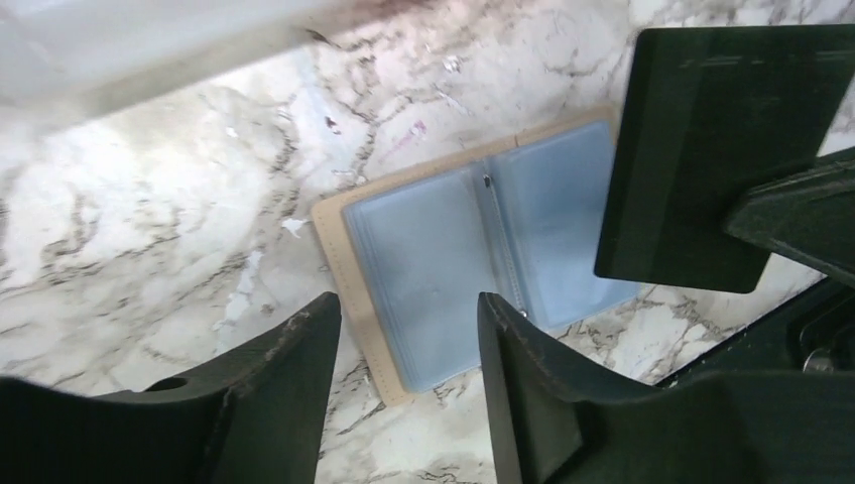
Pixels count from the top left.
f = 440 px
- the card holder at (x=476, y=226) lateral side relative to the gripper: right
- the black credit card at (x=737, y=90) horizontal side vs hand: right
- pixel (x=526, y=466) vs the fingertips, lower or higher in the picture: lower
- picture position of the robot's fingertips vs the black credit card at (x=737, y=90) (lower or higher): lower
